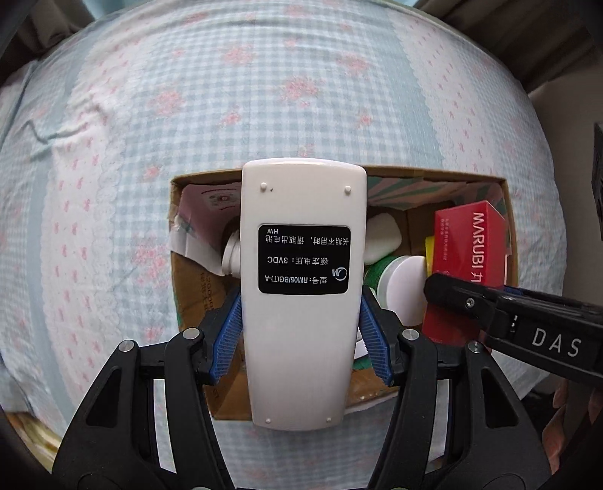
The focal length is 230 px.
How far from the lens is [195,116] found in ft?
0.72

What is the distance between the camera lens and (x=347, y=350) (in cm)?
10.0

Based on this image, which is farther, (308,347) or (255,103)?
(255,103)

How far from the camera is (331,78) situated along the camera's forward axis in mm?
243

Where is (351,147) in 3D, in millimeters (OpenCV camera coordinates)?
(57, -111, 243)

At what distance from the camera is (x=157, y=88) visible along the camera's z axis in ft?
0.70

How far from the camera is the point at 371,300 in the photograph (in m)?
0.10

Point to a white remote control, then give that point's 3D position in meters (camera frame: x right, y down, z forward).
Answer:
[303, 289], at (0.001, 0.019, 0.097)

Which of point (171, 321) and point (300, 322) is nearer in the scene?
point (300, 322)

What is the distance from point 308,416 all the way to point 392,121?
308 mm

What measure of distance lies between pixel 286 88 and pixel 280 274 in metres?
0.25

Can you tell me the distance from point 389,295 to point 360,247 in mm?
127

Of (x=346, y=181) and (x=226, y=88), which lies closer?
(x=346, y=181)

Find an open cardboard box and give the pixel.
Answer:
(507, 210)

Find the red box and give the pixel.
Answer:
[468, 248]

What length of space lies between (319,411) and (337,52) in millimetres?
404

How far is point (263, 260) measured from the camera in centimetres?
9.5

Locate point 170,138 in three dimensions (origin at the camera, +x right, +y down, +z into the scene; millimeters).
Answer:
(-150, -121, 215)

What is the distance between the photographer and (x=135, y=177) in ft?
0.69

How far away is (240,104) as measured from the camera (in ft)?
0.74
